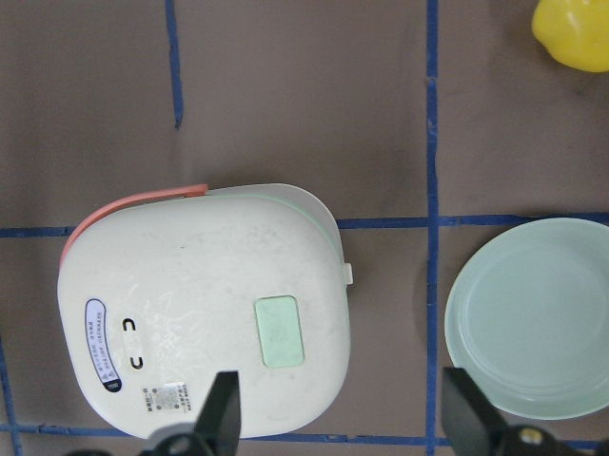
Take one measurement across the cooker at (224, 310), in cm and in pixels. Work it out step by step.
True size ≈ 18.5 cm
Endpoints: (60, 313), (347, 309)
Size in the image = √((347 - 60)² + (313 - 309)²) = 287 px
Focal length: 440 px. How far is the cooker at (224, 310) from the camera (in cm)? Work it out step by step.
Distance from the camera = focal length × true size / size in the image = 440 × 18.5 / 287 = 28.4 cm
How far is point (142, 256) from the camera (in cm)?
26.9
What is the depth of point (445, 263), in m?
0.435
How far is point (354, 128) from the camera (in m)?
0.420
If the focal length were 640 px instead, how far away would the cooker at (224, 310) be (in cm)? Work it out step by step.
Distance from the camera = focal length × true size / size in the image = 640 × 18.5 / 287 = 41.3 cm
